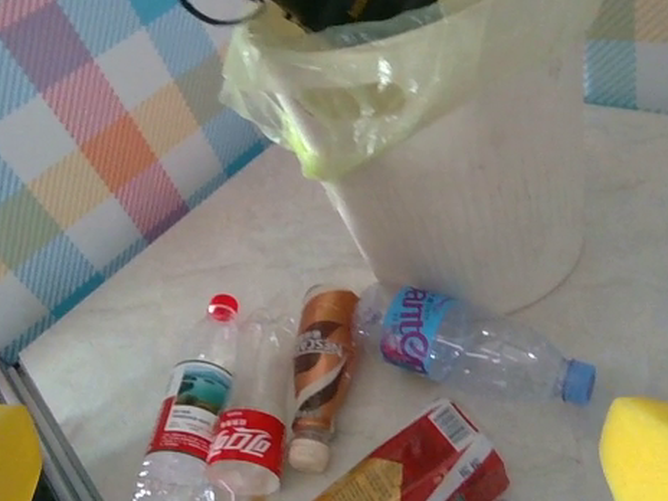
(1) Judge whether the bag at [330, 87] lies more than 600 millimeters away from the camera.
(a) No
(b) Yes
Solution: a
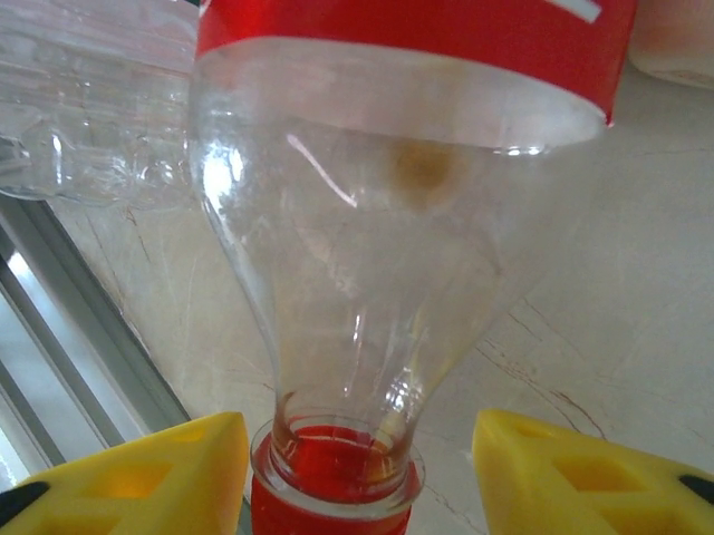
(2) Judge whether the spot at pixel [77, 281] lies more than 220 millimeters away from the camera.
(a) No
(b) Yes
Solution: a
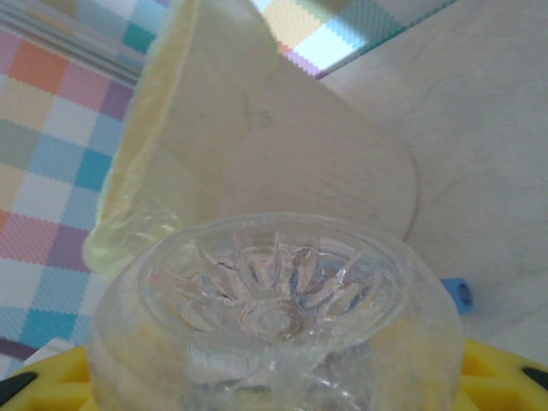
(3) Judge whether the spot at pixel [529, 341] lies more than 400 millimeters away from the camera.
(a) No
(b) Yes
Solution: a
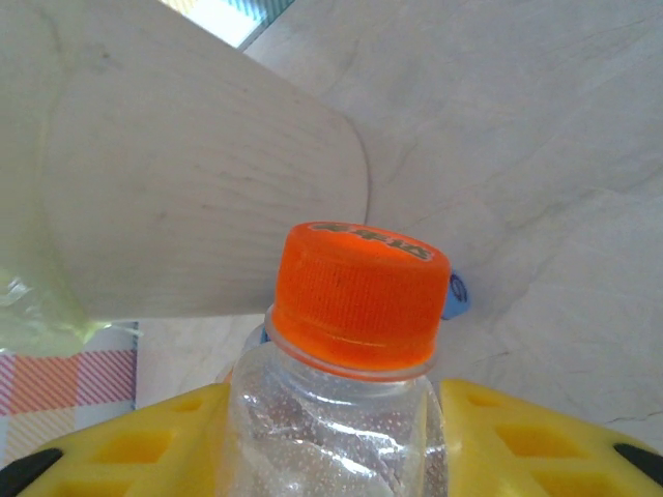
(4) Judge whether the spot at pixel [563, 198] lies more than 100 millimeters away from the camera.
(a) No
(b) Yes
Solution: b
